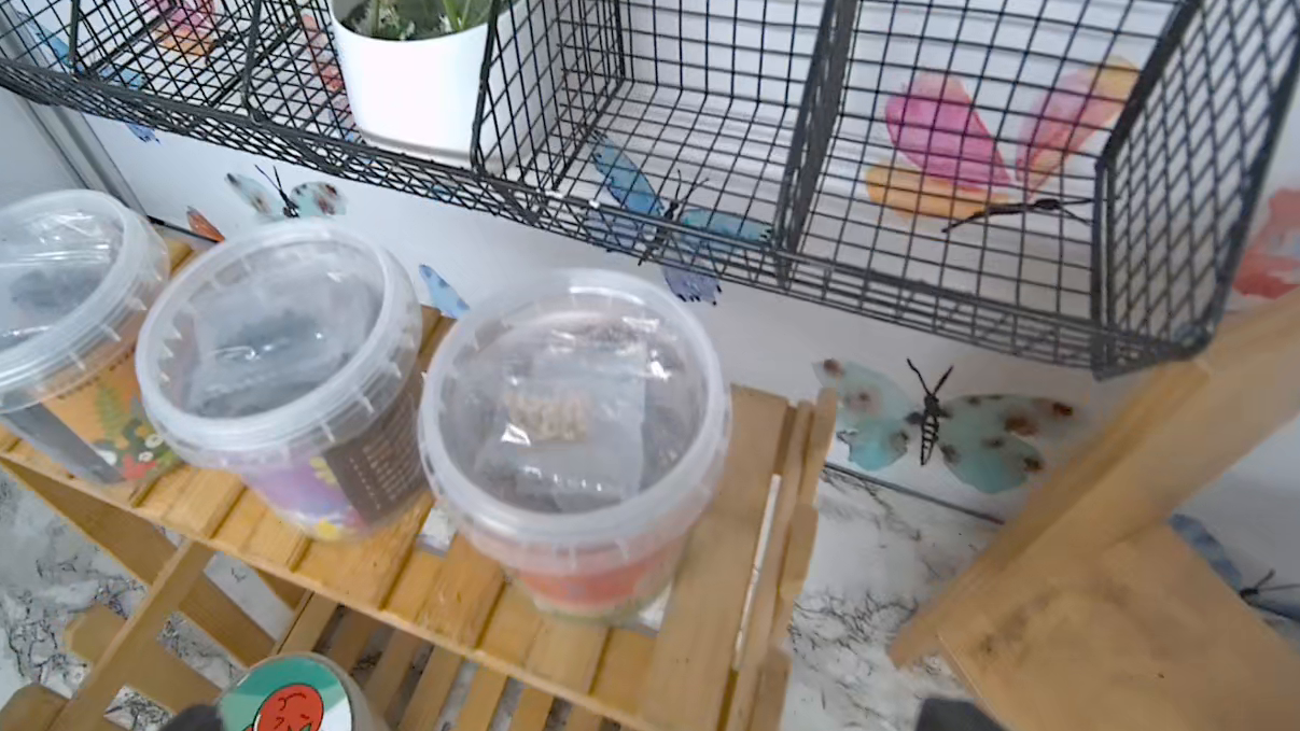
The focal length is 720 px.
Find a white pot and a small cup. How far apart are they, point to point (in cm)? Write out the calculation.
White pot: at (411, 82), depth ≈ 28.3 cm
Small cup: at (24, 306), depth ≈ 20.4 cm
Gap in the image plane ≈ 12.7 cm
Depth gap = 28.3 - 20.4 = 7.9 cm
Total distance = √(gap in the image plane² + depth gap²) = √(12.7² + 7.9²) = 15.0 cm
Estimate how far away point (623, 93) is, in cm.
38.6
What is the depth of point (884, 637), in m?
0.452
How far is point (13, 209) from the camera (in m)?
0.218
